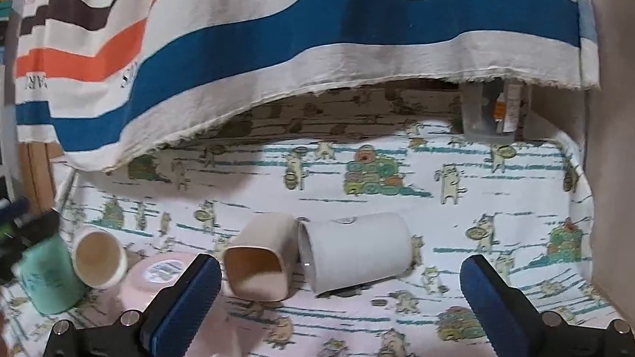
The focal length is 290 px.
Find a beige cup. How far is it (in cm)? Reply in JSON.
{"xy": [261, 257], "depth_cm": 33.4}
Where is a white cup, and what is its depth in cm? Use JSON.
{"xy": [353, 251], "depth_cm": 28.3}
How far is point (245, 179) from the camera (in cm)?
38.7
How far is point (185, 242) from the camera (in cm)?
40.2
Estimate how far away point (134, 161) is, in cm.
42.0
